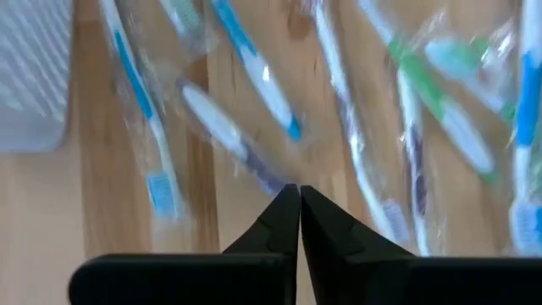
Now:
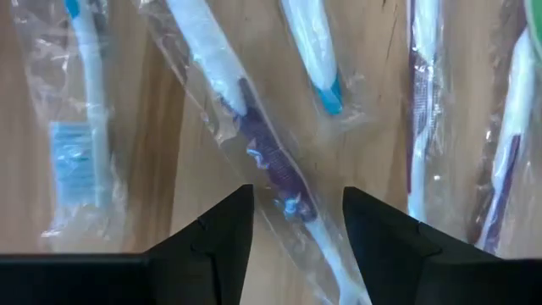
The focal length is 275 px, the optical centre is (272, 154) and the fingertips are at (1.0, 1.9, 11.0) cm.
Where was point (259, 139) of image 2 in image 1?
[258, 169]
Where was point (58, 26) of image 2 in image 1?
[142, 125]
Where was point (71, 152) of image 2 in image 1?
[160, 190]
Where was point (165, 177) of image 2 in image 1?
[209, 197]
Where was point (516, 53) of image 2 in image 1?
[398, 79]
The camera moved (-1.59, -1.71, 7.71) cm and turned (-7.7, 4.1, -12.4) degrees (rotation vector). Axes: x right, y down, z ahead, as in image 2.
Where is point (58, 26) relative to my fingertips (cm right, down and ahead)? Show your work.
Same point in image 1: (142, 125)
Lens distortion: small
With the camera's turn undone = (142, 125) rotated by (7.7, -4.1, 12.4) degrees = (127, 54)
Parallax in x = 127 - 58 = 69 px
Pixels from centre = 127 - 272 = -145 px
Depth = (focal length * move right - pixels from centre * move ahead) / parallax = (275 * (-1.59) - (-145) * 7.71) / 69 = (-437.25 - (-1117.95)) / 69 = 680.7 / 69 = 9.9 cm
Right of the camera = (x - centre x) * depth / focal length = (58 - 272) * 9.9 / 275 = -7.7 cm
Down from the camera = (y - centre y) * depth / focal length = (26 - 154) * 9.9 / 275 = -4.6 cm
Offset = (right, down, depth) - fingertips = (-7.7, -4.6, 9.9) - (1.0, 1.9, 11.0) = (-8.7, -6.5, -1.1) cm
Would closing now pinch that exact spot? no
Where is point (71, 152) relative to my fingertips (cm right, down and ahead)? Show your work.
Same point in image 1: (160, 190)
Lens distortion: small
With the camera's turn undone = (160, 190) rotated by (7.7, -4.1, 12.4) degrees = (135, 126)
Parallax in x = 135 - 71 = 64 px
Pixels from centre = 135 - 272 = -137 px
Depth = (focal length * move right - pixels from centre * move ahead) / parallax = (275 * (-1.59) - (-137) * 7.71) / 64 = (-437.25 - (-1056.27)) / 64 = 619.02 / 64 = 9.7 cm
Right of the camera = (x - centre x) * depth / focal length = (71 - 272) * 9.7 / 275 = -7.1 cm
Down from the camera = (y - centre y) * depth / focal length = (152 - 154) * 9.7 / 275 = -0.1 cm
Offset = (right, down, depth) - fingertips = (-7.1, -0.1, 9.7) - (1.0, 1.9, 11.0) = (-8.1, -2.0, -1.3) cm
Would closing now pinch that exact spot? no
